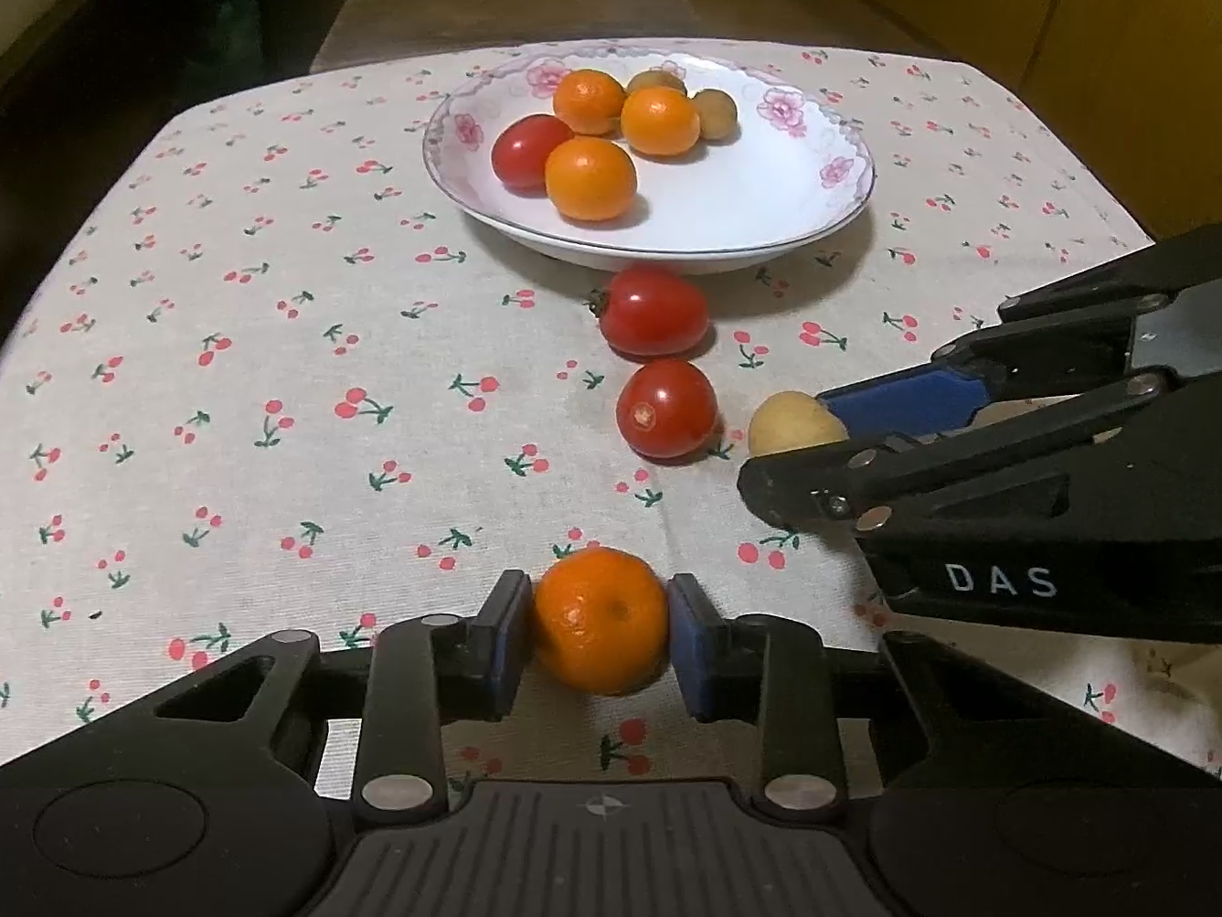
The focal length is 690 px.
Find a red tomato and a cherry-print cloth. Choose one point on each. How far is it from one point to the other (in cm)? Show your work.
Red tomato: pixel (668, 403), depth ≈ 18.9 cm
Cherry-print cloth: pixel (282, 395), depth ≈ 20.9 cm
Offset across the image ≈ 12.4 cm
Depth offset = 20.9 − 18.9 = 2.0 cm
Distance = √(offset across the image² + depth offset²) = √(12.4² + 2.0²) = 12.6 cm
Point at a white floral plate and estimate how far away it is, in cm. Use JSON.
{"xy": [765, 193], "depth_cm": 28.4}
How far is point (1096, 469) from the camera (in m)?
0.084
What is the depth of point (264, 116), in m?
0.337
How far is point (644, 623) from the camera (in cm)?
14.2
